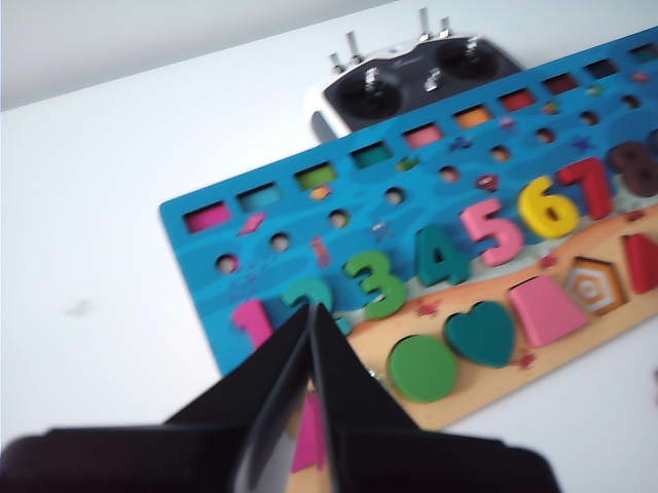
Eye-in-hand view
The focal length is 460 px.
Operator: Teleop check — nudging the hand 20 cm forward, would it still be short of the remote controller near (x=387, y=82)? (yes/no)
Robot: Yes.
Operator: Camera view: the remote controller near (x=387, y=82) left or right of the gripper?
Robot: Right.
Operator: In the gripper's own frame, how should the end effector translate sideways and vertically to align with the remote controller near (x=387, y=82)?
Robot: Right by 3.2 cm, then up by 3.3 cm.
